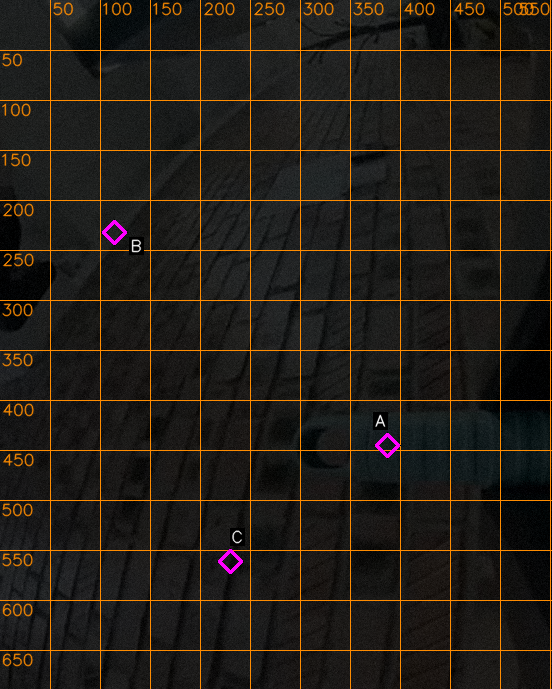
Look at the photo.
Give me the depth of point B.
The depth is 145.0 centimetres.

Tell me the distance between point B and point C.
That's roughly 152.1 centimetres.

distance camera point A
The depth is 9.4 centimetres.

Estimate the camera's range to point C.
Somewhere near 31.2 centimetres.

